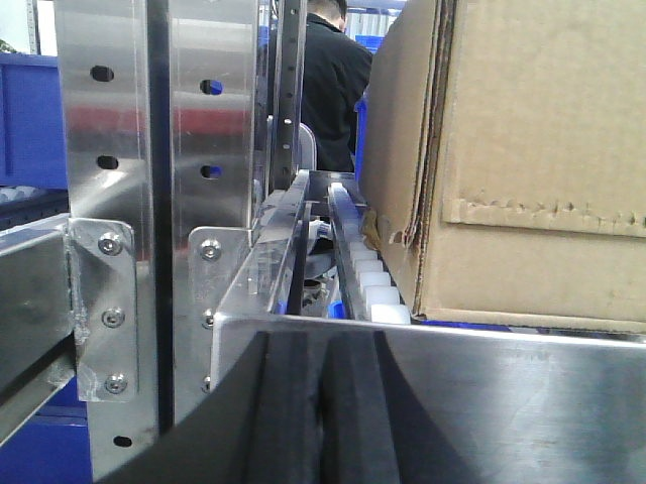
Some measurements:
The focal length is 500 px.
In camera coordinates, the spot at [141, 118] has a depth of 27.4 cm.
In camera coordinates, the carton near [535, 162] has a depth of 21.9 cm.
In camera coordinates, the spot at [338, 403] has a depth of 7.9 cm.
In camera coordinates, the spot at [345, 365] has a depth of 8.9 cm.
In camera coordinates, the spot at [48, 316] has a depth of 28.8 cm.
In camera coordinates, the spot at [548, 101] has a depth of 21.2 cm.
